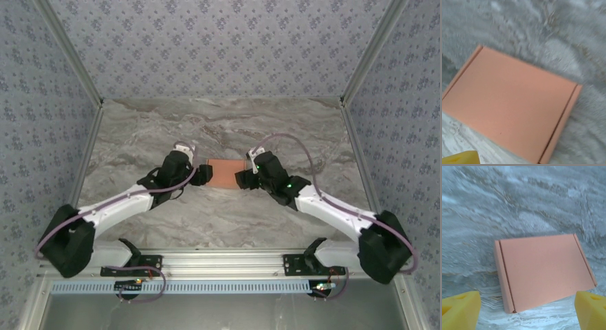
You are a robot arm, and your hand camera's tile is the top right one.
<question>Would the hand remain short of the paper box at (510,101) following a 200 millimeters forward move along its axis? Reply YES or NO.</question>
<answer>NO.</answer>
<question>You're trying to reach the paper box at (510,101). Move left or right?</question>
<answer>Left.</answer>
